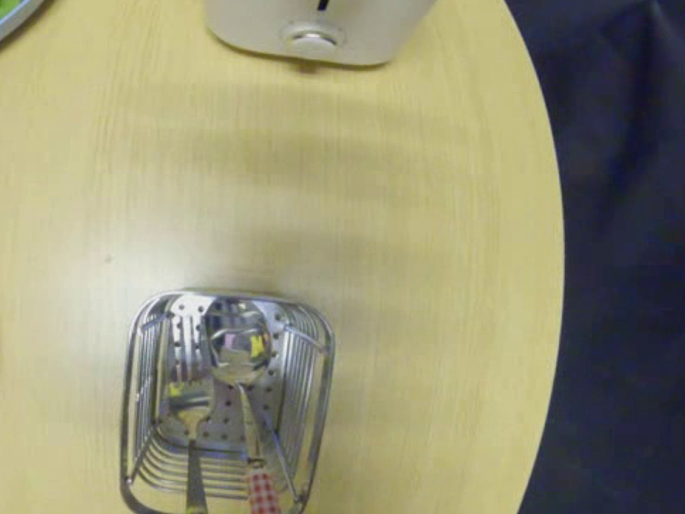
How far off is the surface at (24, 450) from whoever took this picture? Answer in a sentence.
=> From the lens, the surface at (24, 450) is about 21.2 cm away.
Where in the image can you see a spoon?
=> (241, 347)
